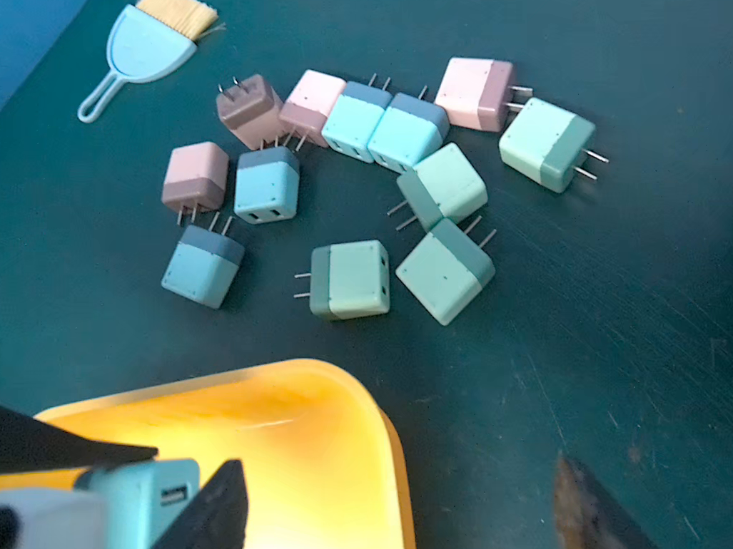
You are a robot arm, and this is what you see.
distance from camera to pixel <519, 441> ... 11 inches
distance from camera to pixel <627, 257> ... 11 inches
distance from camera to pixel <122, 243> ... 16 inches
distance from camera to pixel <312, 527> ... 11 inches
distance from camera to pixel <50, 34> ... 22 inches
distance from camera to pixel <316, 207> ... 14 inches
